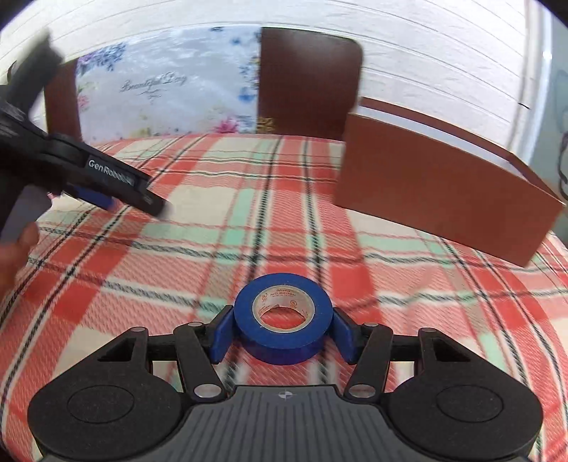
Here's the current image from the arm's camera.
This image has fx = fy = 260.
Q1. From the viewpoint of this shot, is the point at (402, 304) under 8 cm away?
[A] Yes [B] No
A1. B

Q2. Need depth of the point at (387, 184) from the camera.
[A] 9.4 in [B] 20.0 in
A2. A

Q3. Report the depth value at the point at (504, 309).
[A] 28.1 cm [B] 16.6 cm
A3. B

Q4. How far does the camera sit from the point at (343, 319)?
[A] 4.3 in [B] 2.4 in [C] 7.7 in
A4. A

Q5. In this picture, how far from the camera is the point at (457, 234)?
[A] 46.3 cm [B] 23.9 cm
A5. B

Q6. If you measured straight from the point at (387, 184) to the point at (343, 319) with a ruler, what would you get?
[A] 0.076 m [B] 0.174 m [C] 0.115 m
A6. B

